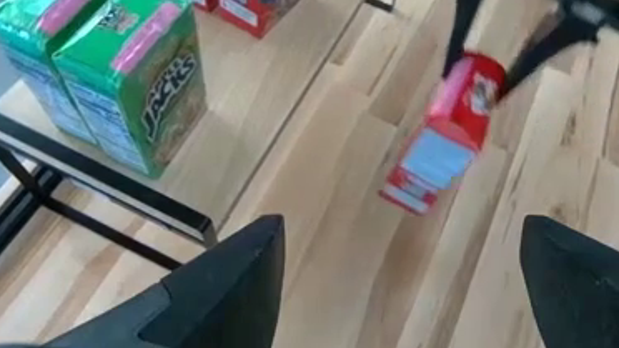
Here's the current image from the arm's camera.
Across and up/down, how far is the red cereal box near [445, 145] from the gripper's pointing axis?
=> 1.7 inches right, 2.5 inches down
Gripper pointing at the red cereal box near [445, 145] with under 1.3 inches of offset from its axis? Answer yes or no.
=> no
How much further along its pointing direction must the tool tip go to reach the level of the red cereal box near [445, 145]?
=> 9.3 inches
